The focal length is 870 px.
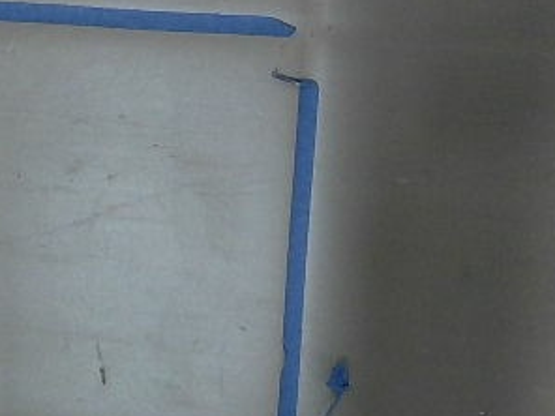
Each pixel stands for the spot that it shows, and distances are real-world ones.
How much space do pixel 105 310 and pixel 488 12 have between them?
0.829 feet

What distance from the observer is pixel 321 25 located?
1.416ft

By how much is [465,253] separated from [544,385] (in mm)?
82

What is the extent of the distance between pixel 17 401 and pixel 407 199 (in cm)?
24.2

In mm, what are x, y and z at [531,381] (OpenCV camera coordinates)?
(132, 90, 464)

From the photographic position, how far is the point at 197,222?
458mm

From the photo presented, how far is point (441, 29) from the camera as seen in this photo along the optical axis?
428 mm

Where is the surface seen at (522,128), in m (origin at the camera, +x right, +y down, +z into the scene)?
(0.122, -0.040, 0.435)

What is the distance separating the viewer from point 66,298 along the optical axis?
18.62 inches

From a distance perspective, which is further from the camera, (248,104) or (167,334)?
(167,334)

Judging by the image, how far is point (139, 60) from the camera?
0.442 meters

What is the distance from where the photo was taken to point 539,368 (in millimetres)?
462

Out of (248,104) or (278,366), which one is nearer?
(248,104)

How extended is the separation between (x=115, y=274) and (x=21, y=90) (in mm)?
109

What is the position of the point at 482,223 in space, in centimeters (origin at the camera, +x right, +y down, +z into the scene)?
(10.5, 0.8, 44.8)

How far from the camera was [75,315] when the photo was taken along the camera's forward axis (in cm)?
47.5

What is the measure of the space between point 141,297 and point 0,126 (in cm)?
11.7

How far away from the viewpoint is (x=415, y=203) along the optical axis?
448 mm

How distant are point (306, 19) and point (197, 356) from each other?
189 mm

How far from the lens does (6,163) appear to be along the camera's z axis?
45.9 cm
